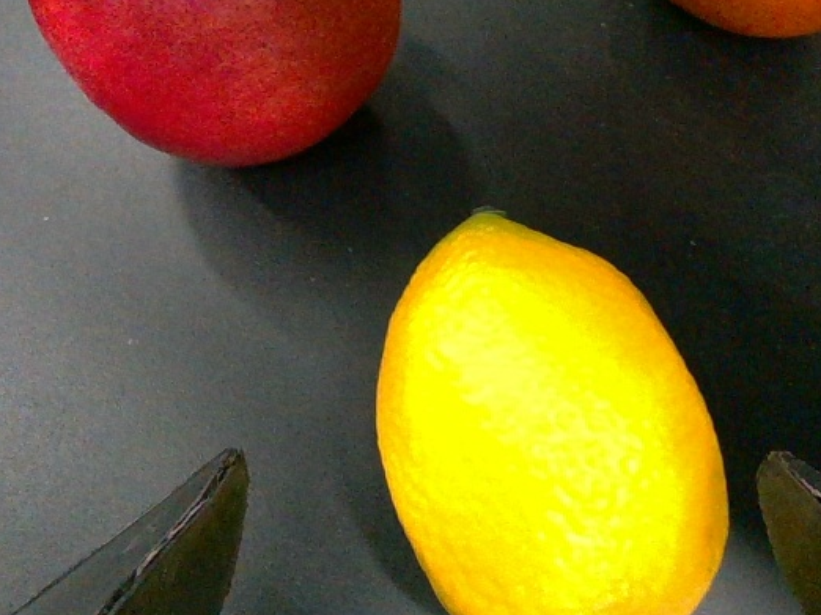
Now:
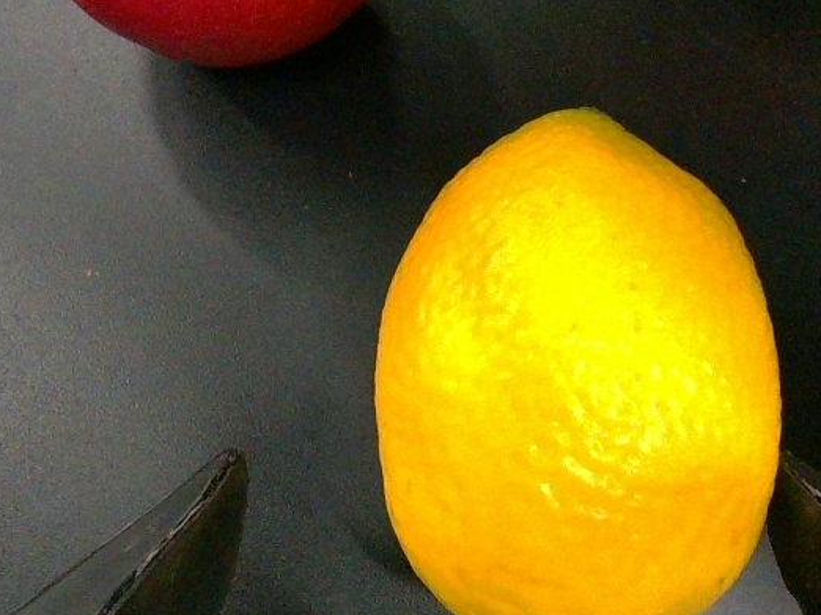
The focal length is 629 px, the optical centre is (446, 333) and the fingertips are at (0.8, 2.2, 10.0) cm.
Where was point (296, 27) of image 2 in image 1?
[300, 138]
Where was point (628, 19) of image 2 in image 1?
[587, 106]
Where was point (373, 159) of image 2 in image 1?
[370, 235]
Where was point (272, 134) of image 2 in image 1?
[282, 216]
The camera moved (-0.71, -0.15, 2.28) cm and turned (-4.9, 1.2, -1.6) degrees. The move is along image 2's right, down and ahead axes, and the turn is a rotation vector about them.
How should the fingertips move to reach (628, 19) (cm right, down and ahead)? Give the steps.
In image 1: (587, 106)
Lens distortion: small
With the camera's turn undone = (587, 106) rotated by (4.9, -1.2, 1.6) degrees = (585, 48)
Shift in x = 585 − 628 = -43 px
Pixels from centre = 585 − 446 = 139 px
Depth = (focal length × move right − pixels from centre × move ahead) / shift = (629 × (-0.71) − 139 × 2.28) / (-43) = (-446.59 − 316.92) / (-43) = -763.51 / (-43) = 17.8 cm
Right of the camera = (x − centre x) × depth / focal length = (628 − 446) × 17.8 / 629 = 5.2 cm
Down from the camera = (y − centre y) × depth / focal length = (19 − 333) × 17.8 / 629 = -8.9 cm
From the fingertips = (right, down, depth) − fingertips = (5.2, -8.9, 17.8) − (0.8, 2.2, 10.0) = (4.4, -11.1, 7.8) cm
Would closing now pinch that exact spot? no
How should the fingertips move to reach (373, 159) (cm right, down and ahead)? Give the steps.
In image 1: (370, 235)
Lens distortion: small
With the camera's turn undone = (370, 235) rotated by (4.9, -1.2, 1.6) degrees = (359, 176)
Shift in y = 176 − 159 = 17 px
Pixels from centre = 176 − 333 = -157 px
Depth = (focal length × move down − pixels from centre × move ahead) / shift = (629 × (-0.15) − (-157) × 2.28) / 17 = (-94.35 − (-357.96)) / 17 = 263.61 / 17 = 15.5 cm
Right of the camera = (x − centre x) × depth / focal length = (373 − 446) × 15.5 / 629 = -1.8 cm
Down from the camera = (y − centre y) × depth / focal length = (159 − 333) × 15.5 / 629 = -4.3 cm
From the fingertips = (right, down, depth) − fingertips = (-1.8, -4.3, 15.5) − (0.8, 2.2, 10.0) = (-2.6, -6.5, 5.5) cm
Would closing now pinch that exact spot? no
